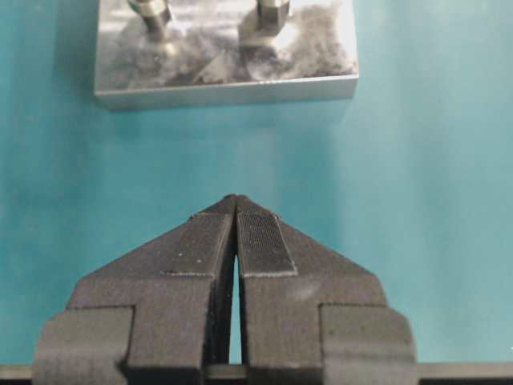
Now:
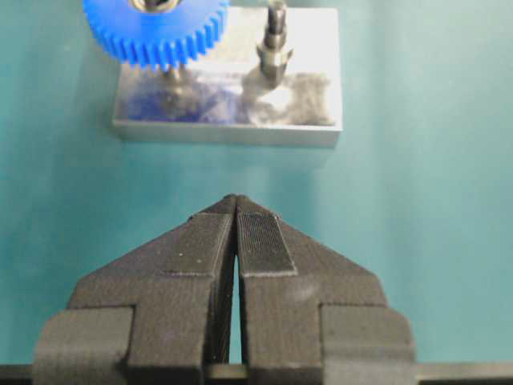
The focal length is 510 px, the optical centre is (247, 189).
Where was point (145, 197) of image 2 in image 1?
[140, 175]
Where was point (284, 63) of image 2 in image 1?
[287, 3]
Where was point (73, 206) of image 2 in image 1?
[62, 192]
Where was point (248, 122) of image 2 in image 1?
[249, 79]
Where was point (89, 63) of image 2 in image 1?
[64, 24]
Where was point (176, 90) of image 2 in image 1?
[163, 48]
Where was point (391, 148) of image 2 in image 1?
[419, 93]
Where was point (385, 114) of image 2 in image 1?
[410, 52]
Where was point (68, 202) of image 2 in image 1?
[56, 187]
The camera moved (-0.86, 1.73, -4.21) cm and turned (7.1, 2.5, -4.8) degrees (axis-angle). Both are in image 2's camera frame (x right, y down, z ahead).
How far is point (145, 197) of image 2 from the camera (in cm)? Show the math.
Match in image 1: (140, 175)
Lens distortion: small
Corrected for the turn = (140, 175) rotated by (-7.1, -2.5, 4.8) degrees = (115, 228)
Parallax in y = 228 - 197 = 31 px
Pixels from centre = 228 - 189 = 39 px
Depth = (focal length × move down - pixels from centre × move ahead) / parallax = (510 × 1.73 - 39 × (-4.21)) / 31 = (882.3 - (-164.19)) / 31 = 1046.49 / 31 = 33.8 cm
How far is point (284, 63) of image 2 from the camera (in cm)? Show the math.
Match in image 1: (287, 3)
Lens distortion: small
Corrected for the turn = (287, 3) rotated by (-7.1, -2.5, 4.8) degrees = (276, 75)
Parallax in y = 75 - 63 = 12 px
Pixels from centre = 75 - 189 = -114 px
Depth = (focal length × move down - pixels from centre × move ahead) / parallax = (510 × 1.73 - (-114) × (-4.21)) / 12 = (882.3 - 479.94) / 12 = 402.36 / 12 = 33.5 cm
